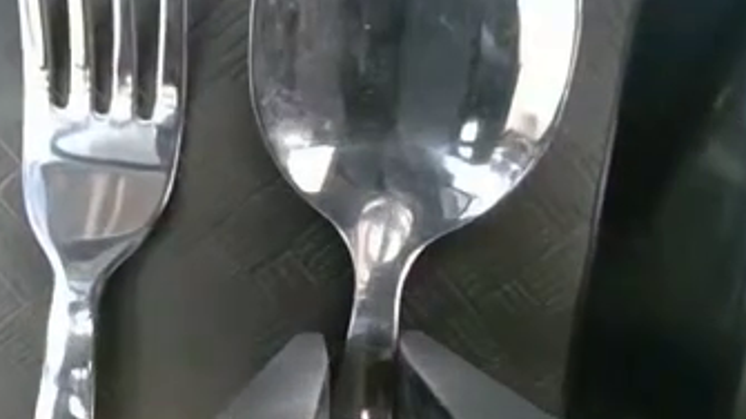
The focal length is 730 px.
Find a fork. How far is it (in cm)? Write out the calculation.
Position in the image: (90, 103)
Edges: (24, 175), (173, 172)
Span in the image = √((173 - 24)² + (175 - 172)²) = 149 px
True span ≈ 2.3 cm
Distance = focal length · true span / span in the image = 730 · 2.3 / 149 = 11.3 cm
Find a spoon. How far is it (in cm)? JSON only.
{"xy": [413, 39], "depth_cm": 8.9}
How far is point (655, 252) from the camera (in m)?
0.095
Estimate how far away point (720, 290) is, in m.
0.088
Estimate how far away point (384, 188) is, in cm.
9.5
